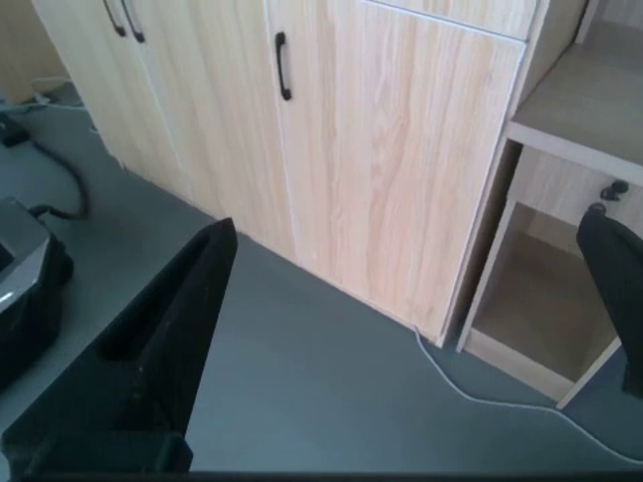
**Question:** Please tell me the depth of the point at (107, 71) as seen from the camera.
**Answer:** 43.2in.

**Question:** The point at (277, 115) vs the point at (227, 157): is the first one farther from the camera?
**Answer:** No.

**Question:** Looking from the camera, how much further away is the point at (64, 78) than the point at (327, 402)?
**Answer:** 29.2in.

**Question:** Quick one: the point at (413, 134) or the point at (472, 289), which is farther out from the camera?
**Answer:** The point at (472, 289).

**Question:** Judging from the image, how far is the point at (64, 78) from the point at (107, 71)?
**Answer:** 30.2in.

